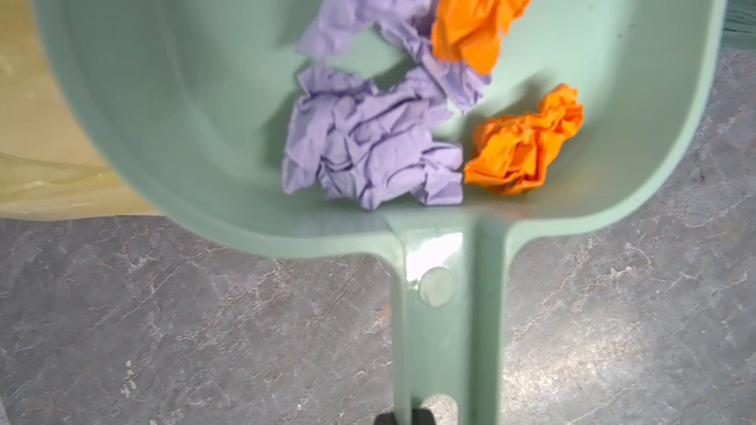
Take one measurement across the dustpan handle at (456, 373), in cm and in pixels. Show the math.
Physical size ≈ 2.8 cm
Edges: (393, 369), (500, 376)
Size in the image = √((500 − 393)² + (376 − 369)²) = 107 px
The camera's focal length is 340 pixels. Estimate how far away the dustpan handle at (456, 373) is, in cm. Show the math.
Distance from the camera = focal length × physical size ÷ size in the image = 340 × 2.8 ÷ 107 = 8.9 cm
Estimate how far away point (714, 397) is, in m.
0.305
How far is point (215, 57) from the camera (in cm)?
8.7
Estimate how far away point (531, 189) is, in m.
0.104
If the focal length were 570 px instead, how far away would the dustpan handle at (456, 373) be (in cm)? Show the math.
Distance from the camera = focal length × physical size ÷ size in the image = 570 × 2.8 ÷ 107 = 14.9 cm
